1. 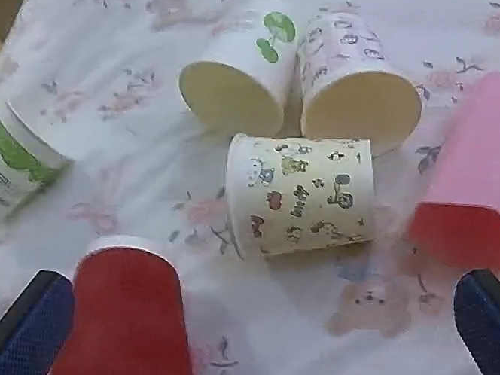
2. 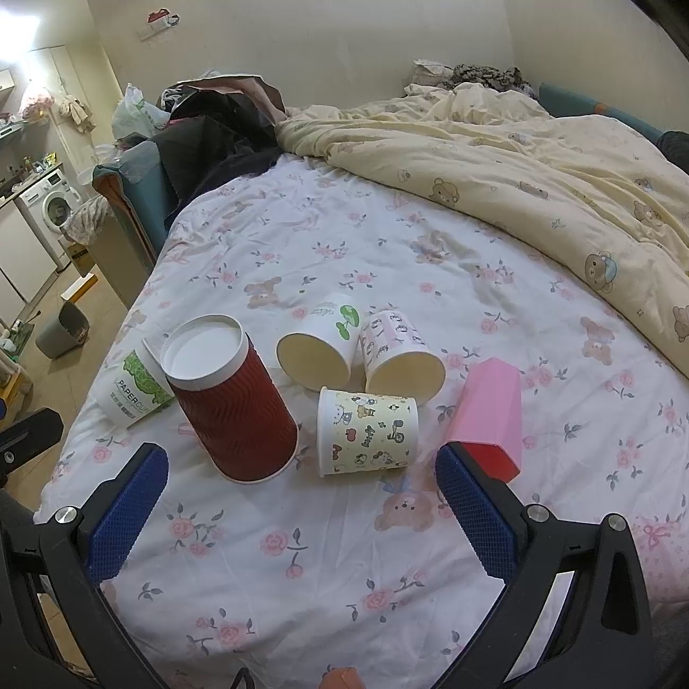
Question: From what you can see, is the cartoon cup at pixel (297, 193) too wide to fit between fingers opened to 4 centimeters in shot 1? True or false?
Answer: true

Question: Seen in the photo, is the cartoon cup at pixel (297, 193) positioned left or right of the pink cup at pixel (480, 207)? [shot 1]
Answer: left

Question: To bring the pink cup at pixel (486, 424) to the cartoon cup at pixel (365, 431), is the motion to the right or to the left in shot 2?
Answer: left

